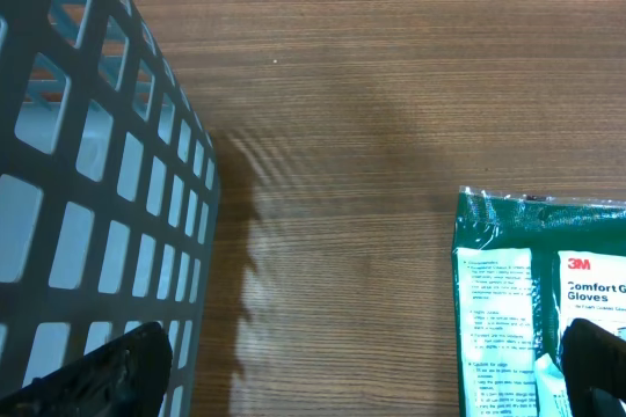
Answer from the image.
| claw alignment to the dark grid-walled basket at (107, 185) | left 9.6 cm, up 1.9 cm |
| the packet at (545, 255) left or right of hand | right |
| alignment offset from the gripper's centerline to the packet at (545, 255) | right 12.8 cm, down 7.6 cm |
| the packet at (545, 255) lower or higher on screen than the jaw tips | higher |
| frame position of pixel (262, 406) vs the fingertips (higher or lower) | lower |
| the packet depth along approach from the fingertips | 15.7 cm |
